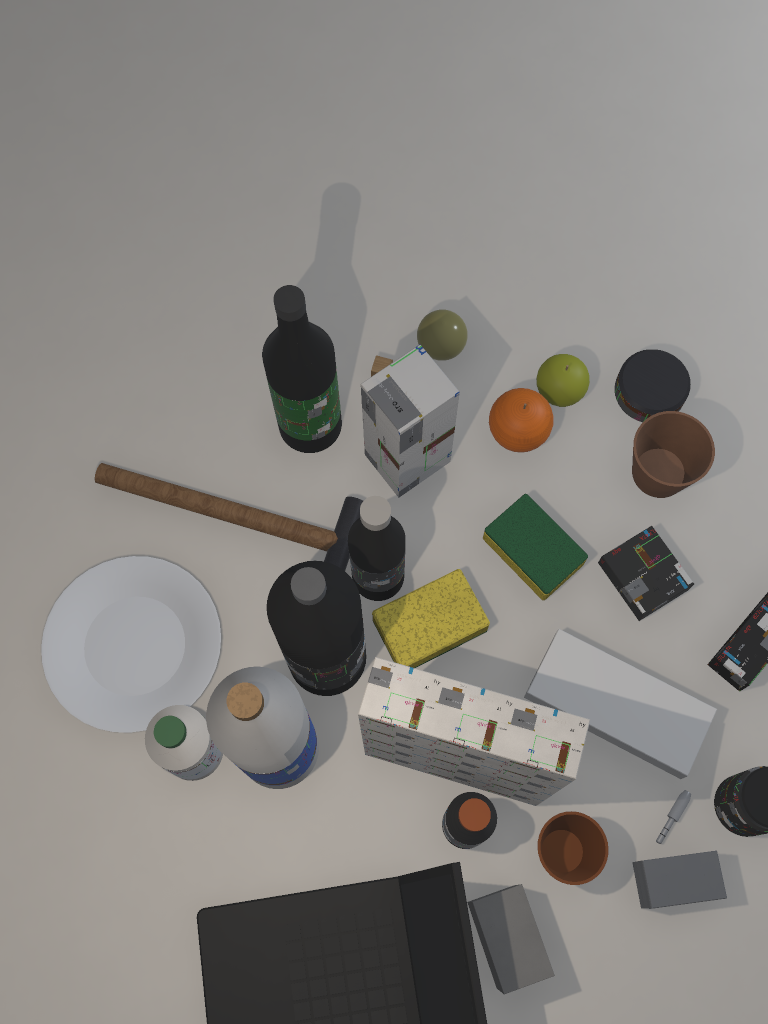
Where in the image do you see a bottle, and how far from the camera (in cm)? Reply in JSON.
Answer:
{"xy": [469, 820], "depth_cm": 108.8}

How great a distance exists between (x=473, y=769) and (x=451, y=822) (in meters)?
0.063

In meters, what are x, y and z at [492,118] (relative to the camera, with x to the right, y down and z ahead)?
(0.143, -0.520, 1.518)

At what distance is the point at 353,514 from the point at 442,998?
51.9 cm

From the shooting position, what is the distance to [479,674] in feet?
4.200

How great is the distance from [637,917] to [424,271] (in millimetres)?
795

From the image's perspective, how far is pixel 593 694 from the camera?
1.240m

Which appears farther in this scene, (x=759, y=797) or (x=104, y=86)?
(x=104, y=86)

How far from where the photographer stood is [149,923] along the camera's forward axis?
3.931ft

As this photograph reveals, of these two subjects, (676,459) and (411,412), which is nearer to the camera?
(411,412)

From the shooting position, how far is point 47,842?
1.225 meters

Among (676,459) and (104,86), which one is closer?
(676,459)

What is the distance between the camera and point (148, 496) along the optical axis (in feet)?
4.369

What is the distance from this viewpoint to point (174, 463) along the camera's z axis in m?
1.364

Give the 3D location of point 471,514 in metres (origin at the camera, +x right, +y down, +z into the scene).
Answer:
(0.102, 0.003, 1.341)

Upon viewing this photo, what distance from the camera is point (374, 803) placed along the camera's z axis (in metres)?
1.236

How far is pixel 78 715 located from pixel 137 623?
0.393 ft

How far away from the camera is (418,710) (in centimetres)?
98.4
